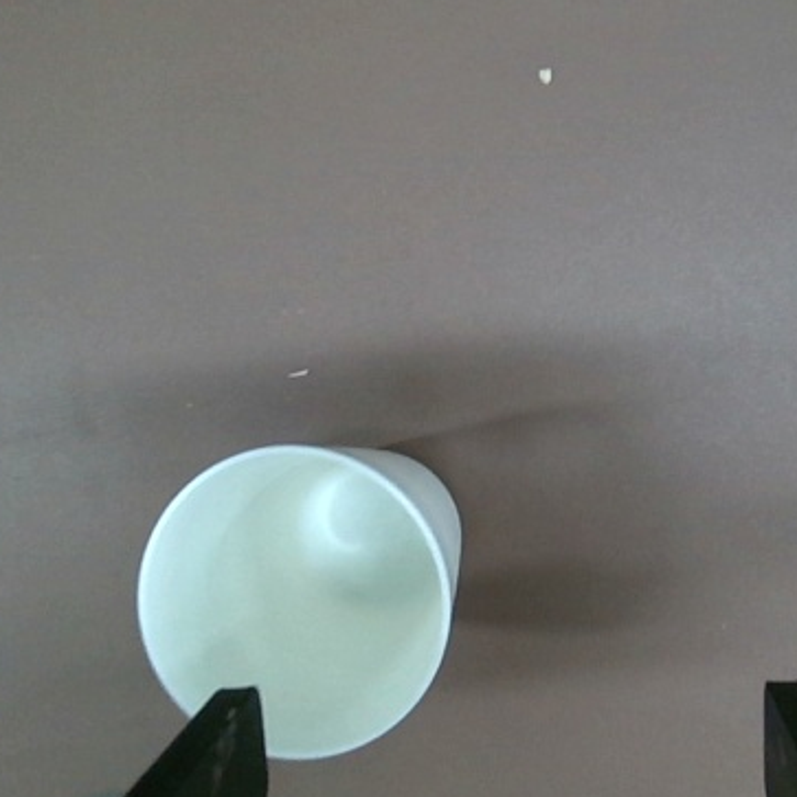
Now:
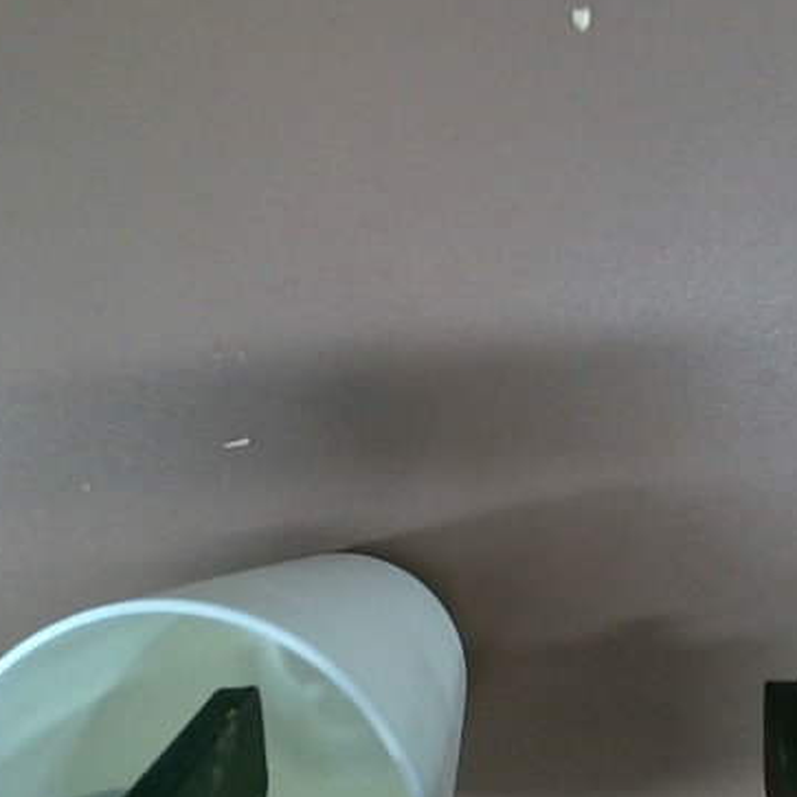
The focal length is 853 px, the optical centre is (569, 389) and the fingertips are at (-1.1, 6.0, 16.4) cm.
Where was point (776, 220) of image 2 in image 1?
[680, 220]
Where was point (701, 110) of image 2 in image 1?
[629, 141]
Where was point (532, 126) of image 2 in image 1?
[510, 152]
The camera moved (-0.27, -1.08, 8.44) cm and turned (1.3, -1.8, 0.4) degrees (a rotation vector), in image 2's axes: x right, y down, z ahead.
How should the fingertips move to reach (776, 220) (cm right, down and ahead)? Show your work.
Same point in image 1: (680, 220)
Lens distortion: small
Corrected for the turn = (680, 220) rotated by (-1.3, 1.8, -0.4) degrees = (706, 238)
Disparity in x = 706 − 776 = -70 px
Pixels from centre = 706 − 569 = 137 px
Depth = (focal length × move right − pixels from centre × move ahead) / disparity = (853 × (-0.27) − 137 × 8.44) / (-70) = (-230.31 − 1156.28) / (-70) = -1386.59 / (-70) = 19.8 cm
Right of the camera = (x − centre x) × depth / focal length = (776 − 569) × 19.8 / 853 = 4.8 cm
Down from the camera = (y − centre y) × depth / focal length = (220 − 389) × 19.8 / 853 = -3.9 cm
Offset = (right, down, depth) − fingertips = (4.8, -3.9, 19.8) − (-1.1, 6.0, 16.4) = (5.9, -9.9, 3.4) cm
Would closing now pinch that exact spot? no
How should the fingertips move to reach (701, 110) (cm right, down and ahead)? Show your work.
Same point in image 1: (629, 141)
Lens distortion: small
Corrected for the turn = (629, 141) rotated by (-1.3, 1.8, -0.4) degrees = (654, 161)
Disparity in y = 161 − 110 = 51 px
Pixels from centre = 161 − 389 = -228 px
Depth = (focal length × move down − pixels from centre × move ahead) / disparity = (853 × (-1.08) − (-228) × 8.44) / 51 = (-921.24 − (-1924.32)) / 51 = 1003.08 / 51 = 19.7 cm
Right of the camera = (x − centre x) × depth / focal length = (701 − 569) × 19.7 / 853 = 3.0 cm
Down from the camera = (y − centre y) × depth / focal length = (110 − 389) × 19.7 / 853 = -6.4 cm
Offset = (right, down, depth) − fingertips = (3.0, -6.4, 19.7) − (-1.1, 6.0, 16.4) = (4.1, -12.4, 3.3) cm
Would closing now pinch that exact spot? no
